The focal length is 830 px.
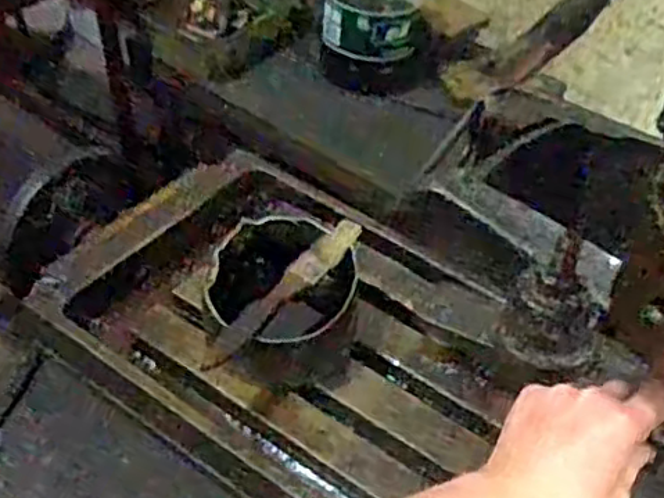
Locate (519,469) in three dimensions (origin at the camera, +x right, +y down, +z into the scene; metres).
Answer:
(0.100, 0.118, 0.427)

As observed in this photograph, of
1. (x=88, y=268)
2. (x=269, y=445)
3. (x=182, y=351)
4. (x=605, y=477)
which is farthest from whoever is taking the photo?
(x=88, y=268)

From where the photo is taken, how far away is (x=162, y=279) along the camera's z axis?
665 millimetres

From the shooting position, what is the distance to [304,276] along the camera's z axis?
54.4 centimetres

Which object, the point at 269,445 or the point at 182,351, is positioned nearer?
the point at 269,445

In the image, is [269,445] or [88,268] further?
[88,268]

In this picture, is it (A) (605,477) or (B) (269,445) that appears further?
(B) (269,445)

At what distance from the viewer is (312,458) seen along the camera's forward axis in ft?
1.706

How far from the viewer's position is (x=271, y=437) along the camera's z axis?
0.525 metres

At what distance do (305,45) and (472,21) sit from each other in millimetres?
337

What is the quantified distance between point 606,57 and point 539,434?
1.479m

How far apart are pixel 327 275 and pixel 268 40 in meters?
1.223

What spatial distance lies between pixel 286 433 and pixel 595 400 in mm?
199

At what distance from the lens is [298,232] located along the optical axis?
59.5 cm

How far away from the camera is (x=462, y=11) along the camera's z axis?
1.618 m

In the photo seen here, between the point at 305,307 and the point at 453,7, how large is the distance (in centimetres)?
118.9

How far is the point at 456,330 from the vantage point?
58.7cm

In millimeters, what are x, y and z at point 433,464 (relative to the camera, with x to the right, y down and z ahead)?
(66, 140, 521)

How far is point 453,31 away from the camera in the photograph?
1.608m

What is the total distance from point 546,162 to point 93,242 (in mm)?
386

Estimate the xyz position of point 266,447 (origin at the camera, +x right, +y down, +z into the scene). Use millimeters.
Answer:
(-42, 129, 522)

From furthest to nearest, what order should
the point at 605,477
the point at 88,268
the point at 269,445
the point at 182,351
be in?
the point at 88,268 > the point at 182,351 > the point at 269,445 > the point at 605,477

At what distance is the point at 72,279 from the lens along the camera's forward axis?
0.630 m
